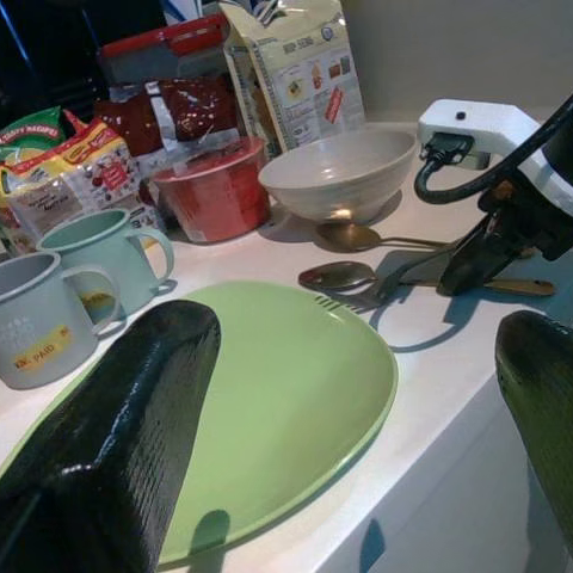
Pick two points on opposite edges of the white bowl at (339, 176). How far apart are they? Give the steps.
Physical size ≈ 14.5 cm
Edges: (259, 176), (406, 176)
Apparent size = 406 - 259 = 147 px
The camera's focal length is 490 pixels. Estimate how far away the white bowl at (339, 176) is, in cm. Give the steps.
Distance from the camera = focal length × physical size / apparent size = 490 × 14.5 / 147 = 48.3 cm
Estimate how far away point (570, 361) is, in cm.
7.5
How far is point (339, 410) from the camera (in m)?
0.266
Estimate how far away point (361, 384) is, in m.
0.273
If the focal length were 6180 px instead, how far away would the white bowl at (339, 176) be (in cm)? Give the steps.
Distance from the camera = focal length × physical size / apparent size = 6180 × 14.5 / 147 = 609.6 cm
